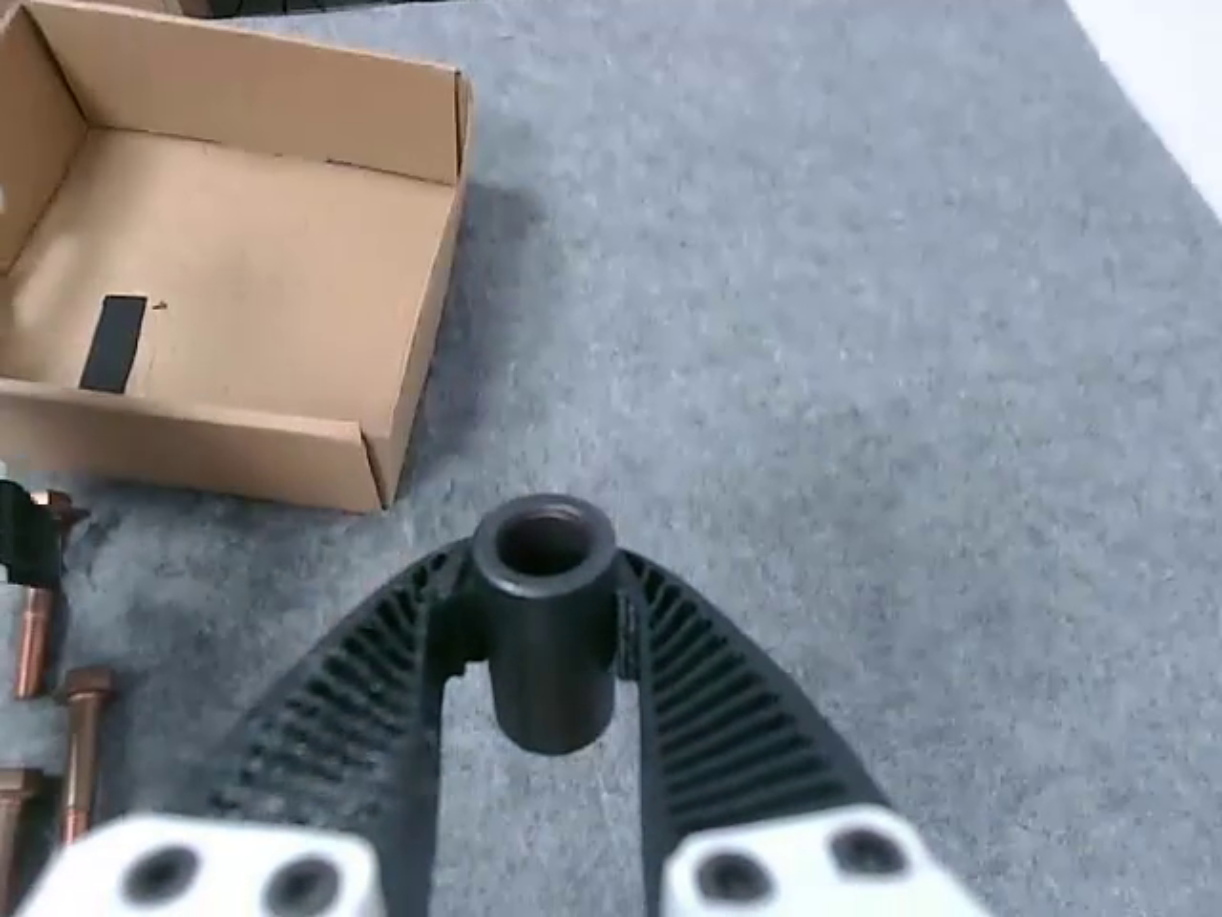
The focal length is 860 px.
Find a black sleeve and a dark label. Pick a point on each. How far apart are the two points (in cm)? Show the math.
Black sleeve: pixel (547, 633), depth ≈ 11.9 cm
Dark label: pixel (117, 346), depth ≈ 36.8 cm
Gap in the image plane ≈ 20.8 cm
Depth gap = 36.8 - 11.9 = 24.9 cm
Straight-line distance = √(gap in the image plane² + depth gap²) = √(20.8² + 24.9²) = 32.4 cm
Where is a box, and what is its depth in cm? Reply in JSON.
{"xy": [230, 438], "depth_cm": 29.8}
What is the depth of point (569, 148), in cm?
45.0
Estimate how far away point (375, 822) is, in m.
0.08
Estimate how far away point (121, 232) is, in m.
0.39
